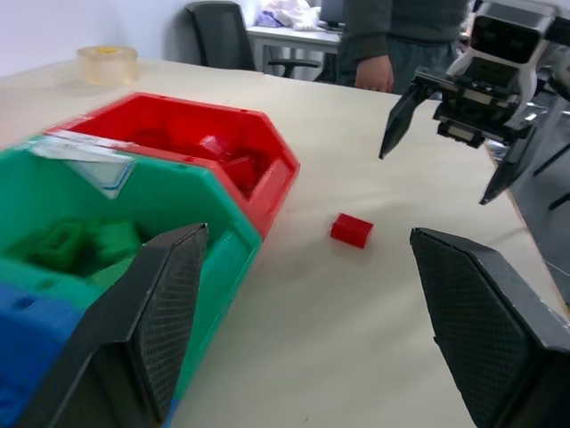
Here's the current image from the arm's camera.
Input: hey which is further back, pixel (507, 98) or the person @ (405, 37)
Output: The person @ (405, 37).
Input: Depth-wise, pixel (218, 329) or pixel (323, 227): which comes first?
Output: Pixel (218, 329).
Input: How long would a straight line from the person @ (405, 37) to pixel (323, 227) be (inches)? No need to be exact.
Output: Around 31 inches.
Input: Which of pixel (170, 323) and pixel (165, 142) is at the greater distance from the camera?
Output: Pixel (165, 142).
